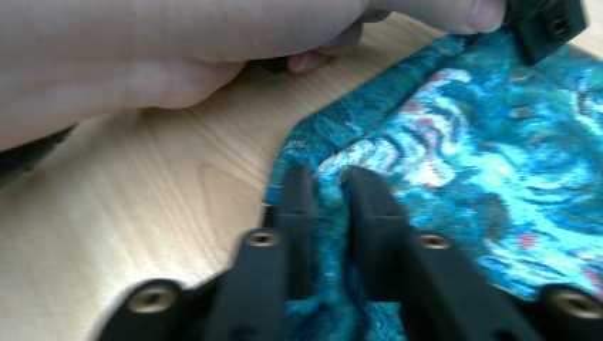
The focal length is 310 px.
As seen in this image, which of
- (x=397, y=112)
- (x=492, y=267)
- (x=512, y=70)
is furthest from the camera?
(x=512, y=70)

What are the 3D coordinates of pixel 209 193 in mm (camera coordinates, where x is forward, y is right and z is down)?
(114, -34, 9)

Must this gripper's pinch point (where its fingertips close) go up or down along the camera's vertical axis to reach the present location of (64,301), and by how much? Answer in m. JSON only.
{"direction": "down", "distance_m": 0.034}

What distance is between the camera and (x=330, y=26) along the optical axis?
98 millimetres

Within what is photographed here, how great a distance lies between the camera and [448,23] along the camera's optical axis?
0.376 feet

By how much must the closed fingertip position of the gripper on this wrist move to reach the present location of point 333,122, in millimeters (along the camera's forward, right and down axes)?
(1, 3, -24)

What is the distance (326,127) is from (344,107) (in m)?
0.014

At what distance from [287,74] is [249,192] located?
63mm

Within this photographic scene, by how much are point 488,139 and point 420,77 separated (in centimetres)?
4.0

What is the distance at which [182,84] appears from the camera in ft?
0.341

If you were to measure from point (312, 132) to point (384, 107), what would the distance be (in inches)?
1.27

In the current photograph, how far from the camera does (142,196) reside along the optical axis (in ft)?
0.368

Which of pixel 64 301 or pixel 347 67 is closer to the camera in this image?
pixel 64 301

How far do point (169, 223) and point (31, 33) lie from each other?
0.065m

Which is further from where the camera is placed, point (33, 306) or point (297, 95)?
point (297, 95)

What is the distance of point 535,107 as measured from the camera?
0.120 meters

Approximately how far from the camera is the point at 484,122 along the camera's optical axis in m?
0.113

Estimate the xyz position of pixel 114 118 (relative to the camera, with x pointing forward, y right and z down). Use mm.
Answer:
(128, -78, -22)

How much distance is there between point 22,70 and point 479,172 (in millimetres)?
132

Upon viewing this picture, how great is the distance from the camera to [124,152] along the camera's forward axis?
120mm

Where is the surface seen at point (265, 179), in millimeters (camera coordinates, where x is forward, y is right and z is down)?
(117, -13, 4)

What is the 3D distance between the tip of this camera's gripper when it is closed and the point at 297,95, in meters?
0.050

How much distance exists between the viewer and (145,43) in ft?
0.282

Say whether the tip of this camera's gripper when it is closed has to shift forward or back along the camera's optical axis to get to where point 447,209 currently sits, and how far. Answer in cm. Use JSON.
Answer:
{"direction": "back", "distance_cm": 2.2}

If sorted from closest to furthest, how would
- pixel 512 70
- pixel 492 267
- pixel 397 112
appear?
pixel 492 267
pixel 397 112
pixel 512 70

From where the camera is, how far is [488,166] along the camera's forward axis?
0.333 feet

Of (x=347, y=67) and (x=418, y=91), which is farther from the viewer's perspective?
(x=347, y=67)
